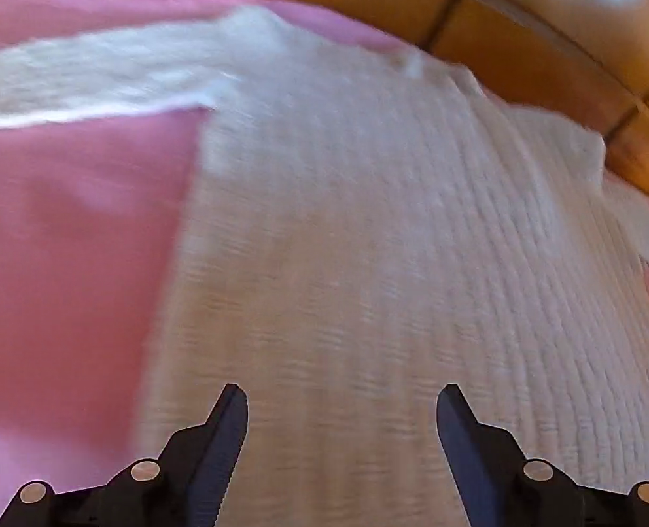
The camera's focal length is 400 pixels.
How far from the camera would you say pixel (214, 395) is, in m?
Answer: Its depth is about 0.157 m.
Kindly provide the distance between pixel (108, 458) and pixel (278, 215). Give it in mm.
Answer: ~152 mm
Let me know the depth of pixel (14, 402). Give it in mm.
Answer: Around 120 mm.
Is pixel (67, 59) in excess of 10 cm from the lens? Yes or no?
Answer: Yes
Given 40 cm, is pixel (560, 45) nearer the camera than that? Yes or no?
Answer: No
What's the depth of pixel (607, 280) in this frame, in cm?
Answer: Approximately 31.4 cm.
